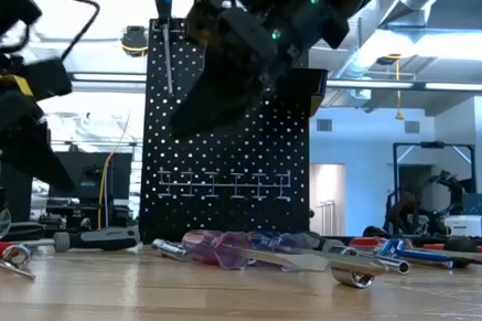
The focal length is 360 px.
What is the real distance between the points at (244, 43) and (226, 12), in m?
0.03
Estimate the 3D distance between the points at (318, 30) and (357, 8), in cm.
7.9
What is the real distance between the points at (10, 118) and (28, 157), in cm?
6.8
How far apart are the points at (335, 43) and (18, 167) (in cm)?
35.6
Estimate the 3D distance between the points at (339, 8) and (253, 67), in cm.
15.7
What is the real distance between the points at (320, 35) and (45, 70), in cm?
28.8
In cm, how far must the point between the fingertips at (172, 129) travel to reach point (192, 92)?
4.6
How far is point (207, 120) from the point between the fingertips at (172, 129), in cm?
4.9
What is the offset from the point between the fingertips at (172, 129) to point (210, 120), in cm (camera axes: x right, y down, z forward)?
3.8, -1.5, 3.1
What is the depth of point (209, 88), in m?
0.34
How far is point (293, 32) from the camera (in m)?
0.36
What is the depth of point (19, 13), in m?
0.34
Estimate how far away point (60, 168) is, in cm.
37.2
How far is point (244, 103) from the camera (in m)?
0.43
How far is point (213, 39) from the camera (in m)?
0.38
